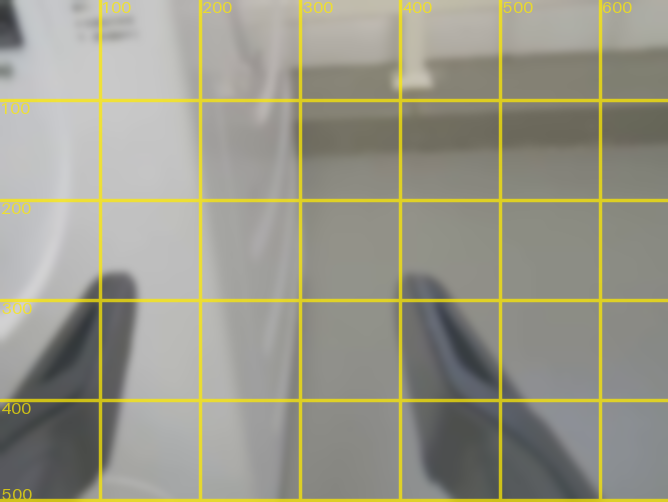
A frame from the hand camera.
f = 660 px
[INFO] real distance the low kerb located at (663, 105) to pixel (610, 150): 0.098 m.
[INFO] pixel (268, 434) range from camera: 0.514 m.
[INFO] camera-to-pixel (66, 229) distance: 0.338 m.
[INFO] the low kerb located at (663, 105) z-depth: 1.051 m.
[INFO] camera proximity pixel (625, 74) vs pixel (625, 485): Pixel (625, 485).
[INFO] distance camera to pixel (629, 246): 0.874 m.
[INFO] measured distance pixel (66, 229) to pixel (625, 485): 0.512 m.
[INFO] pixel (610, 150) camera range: 1.071 m.
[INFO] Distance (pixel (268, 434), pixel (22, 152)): 0.287 m.
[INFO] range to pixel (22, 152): 0.331 m.
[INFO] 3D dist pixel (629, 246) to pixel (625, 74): 0.418 m.
